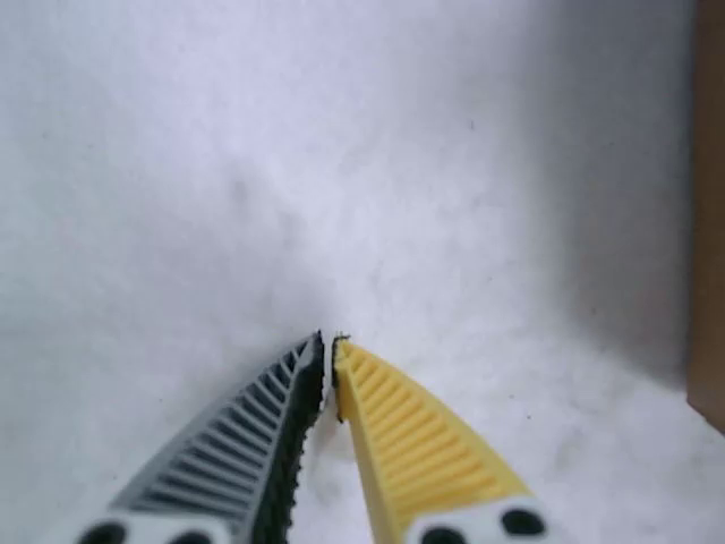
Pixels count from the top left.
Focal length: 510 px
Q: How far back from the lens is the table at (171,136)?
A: 13.3 centimetres.
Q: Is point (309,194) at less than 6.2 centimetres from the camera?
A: No.
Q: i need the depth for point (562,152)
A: 12.7 centimetres.
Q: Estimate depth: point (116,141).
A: 13.4 centimetres.
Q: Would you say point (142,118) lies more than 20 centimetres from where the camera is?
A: No.
